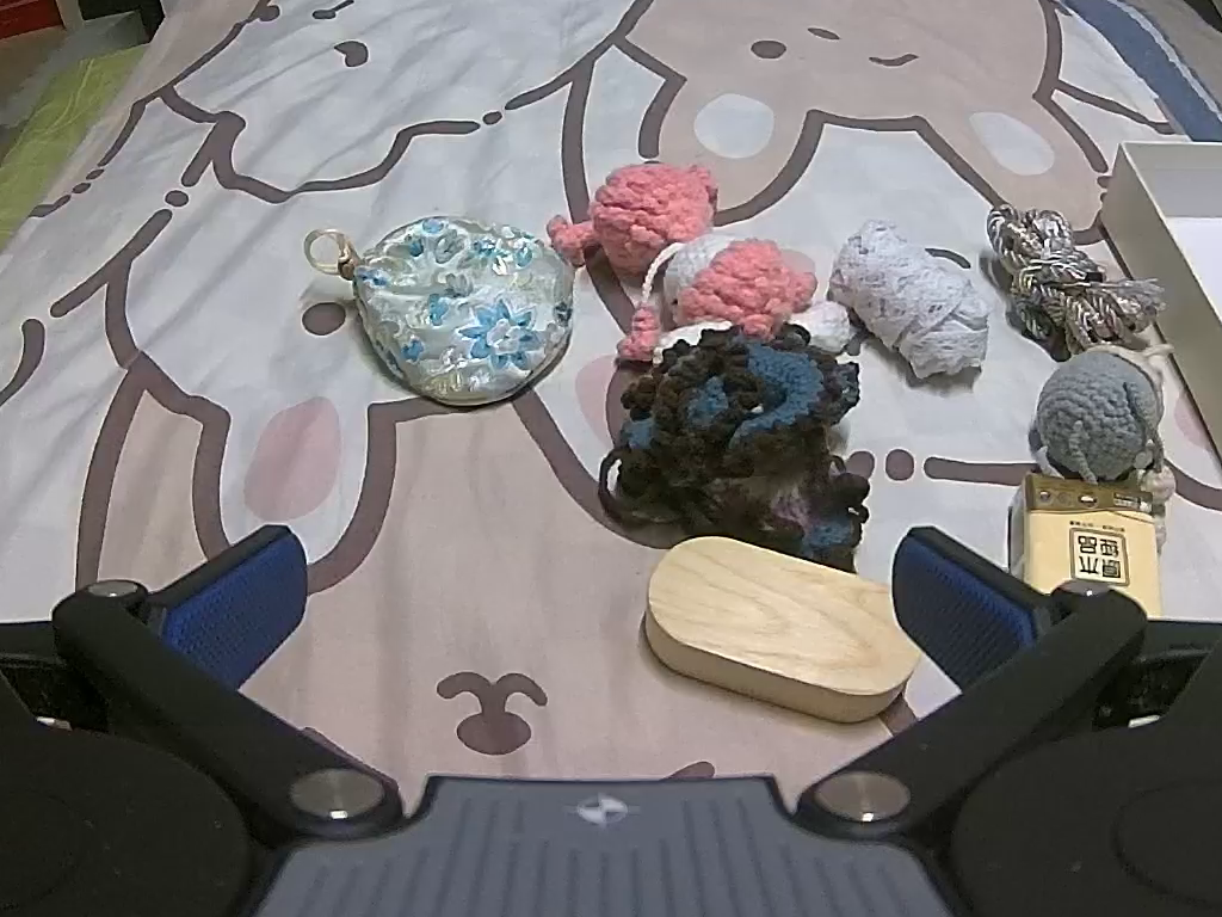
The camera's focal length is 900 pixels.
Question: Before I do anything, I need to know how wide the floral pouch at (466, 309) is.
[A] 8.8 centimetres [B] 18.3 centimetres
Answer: A

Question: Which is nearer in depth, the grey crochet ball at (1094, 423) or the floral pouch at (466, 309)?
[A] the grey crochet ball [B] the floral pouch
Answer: A

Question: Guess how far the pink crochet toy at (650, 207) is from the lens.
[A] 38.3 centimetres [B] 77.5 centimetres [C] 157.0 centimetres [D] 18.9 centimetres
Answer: A

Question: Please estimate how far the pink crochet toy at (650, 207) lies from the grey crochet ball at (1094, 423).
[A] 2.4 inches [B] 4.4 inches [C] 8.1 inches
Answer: C

